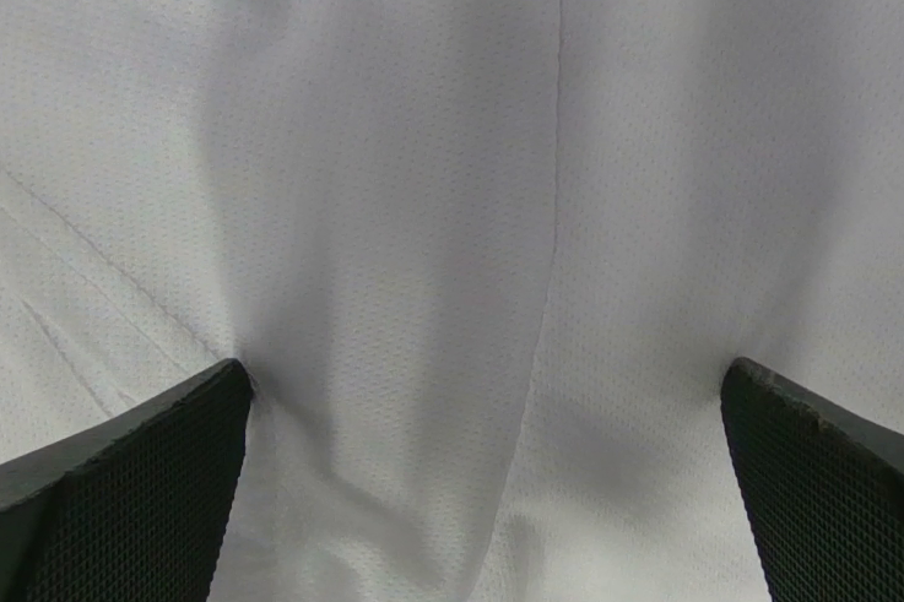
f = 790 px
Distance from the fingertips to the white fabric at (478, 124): 0.045 m.
